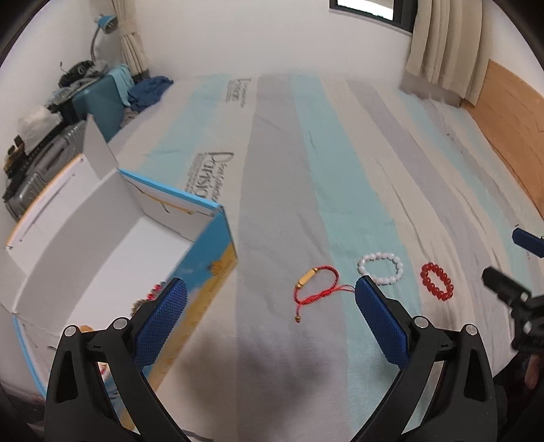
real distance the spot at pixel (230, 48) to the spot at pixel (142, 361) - 116.5cm
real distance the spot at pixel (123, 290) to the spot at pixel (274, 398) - 27.3cm
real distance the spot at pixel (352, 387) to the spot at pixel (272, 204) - 32.7cm
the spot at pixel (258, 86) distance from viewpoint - 76.6cm
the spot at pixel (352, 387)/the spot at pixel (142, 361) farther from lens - the spot at pixel (352, 387)
